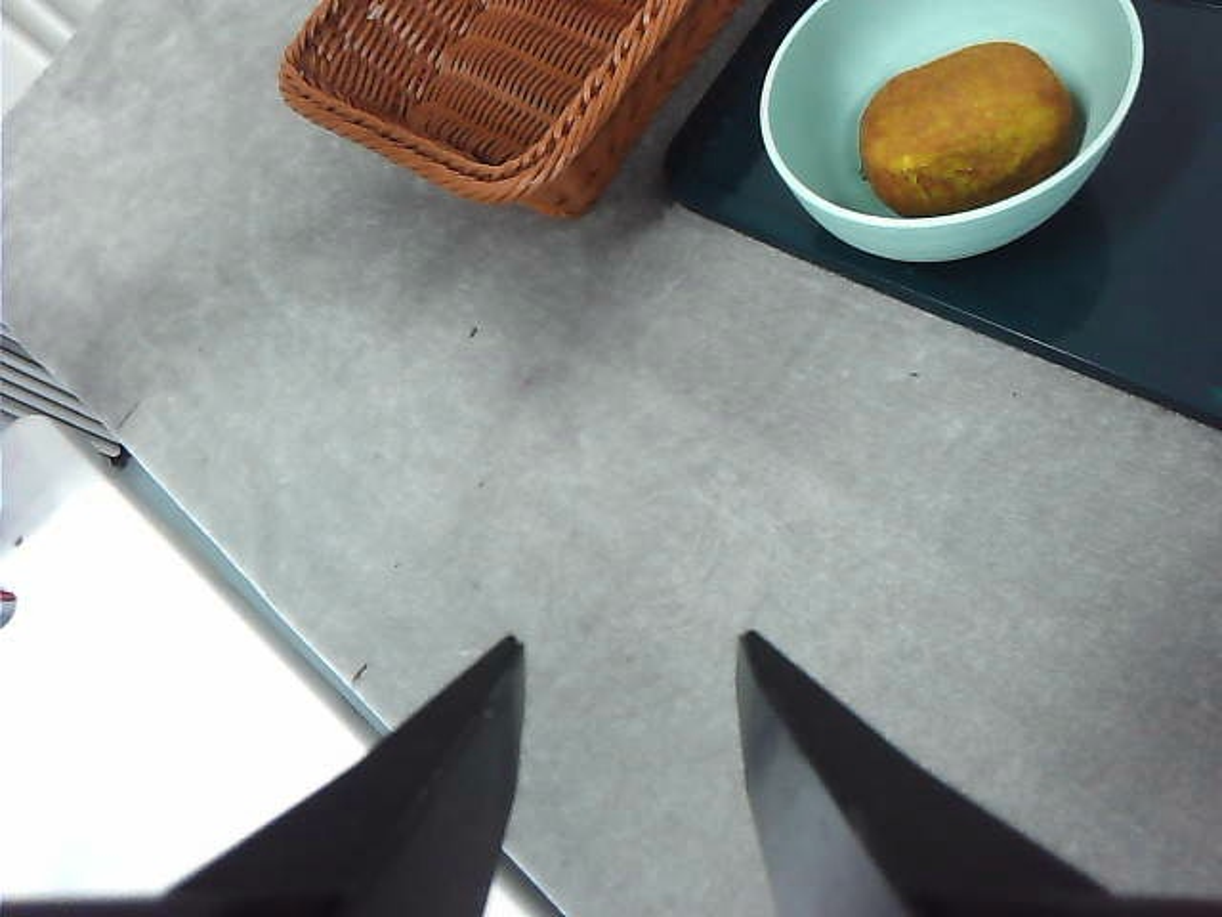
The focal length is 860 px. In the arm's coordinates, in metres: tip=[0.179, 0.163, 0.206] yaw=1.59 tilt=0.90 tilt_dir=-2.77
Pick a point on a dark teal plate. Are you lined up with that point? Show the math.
Dark teal plate: pixel (1110, 291)
Spot straight below the gripper: (854, 783)
Gap right in the image ≈ 0.105 m
Gap up in the image ≈ 0.156 m
Image right, in the arm's axes = (cos(yaw), sin(yaw)) = (cos(1.59), sin(1.59)) = (-0.019, 1.000)
Image up, in the arm's axes = (-sin(yaw), cos(yaw)) = (-1.000, -0.019)
Move = gap right · image right + gap up · image up = 0.105 · (-0.019, 1.000) + 0.156 · (-1.000, -0.019) = (-0.158, 0.102) m
Goal = tip + move = (0.179, 0.163) + (-0.158, 0.102) = (0.021, 0.265) m
Length of the move = √((-0.158)² + 0.102²) = 0.188 m
Lined up (within 0.02 m)? 0.188 ≥ 0.02, so no
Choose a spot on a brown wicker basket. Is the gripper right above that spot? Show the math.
Brown wicker basket: pixel (510, 100)
Spot straight below the gripper: (854, 783)
Gap right in the image ≈ -0.130 m
Gap up in the image ≈ 0.323 m
Image right, in the arm's axes = (cos(yaw), sin(yaw)) = (cos(1.59), sin(1.59)) = (-0.019, 1.000)
Image up, in the arm's axes = (-sin(yaw), cos(yaw)) = (-1.000, -0.019)
Move = gap right · image right + gap up · image up = -0.130 · (-0.019, 1.000) + 0.323 · (-1.000, -0.019) = (-0.321, -0.136) m
Goal = tip + move = (0.179, 0.163) + (-0.321, -0.136) = (-0.142, 0.027) m
Length of the move = √((-0.321)² + (-0.136)²) = 0.349 m
Lined up (within 0.02 m)? 0.349 ≥ 0.02, so no
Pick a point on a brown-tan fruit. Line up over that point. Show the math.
Brown-tan fruit: pixel (974, 125)
Spot straight below the gripper: (854, 783)
Gap right in the image ≈ 0.071 m
Gap up in the image ≈ 0.203 m
Image right, in the arm's axes = (cos(yaw), sin(yaw)) = (cos(1.59), sin(1.59)) = (-0.019, 1.000)
Image up, in the arm's axes = (-sin(yaw), cos(yaw)) = (-1.000, -0.019)
Move = gap right · image right + gap up · image up = 0.071 · (-0.019, 1.000) + 0.203 · (-1.000, -0.019) = (-0.204, 0.067) m
Goal = tip + move = (0.179, 0.163) + (-0.204, 0.067) = (-0.025, 0.230) m
Length of the move = √((-0.204)² + 0.067²) = 0.215 m
Lined up before moving (within 0.02 m)? 0.215 ≥ 0.02, so no
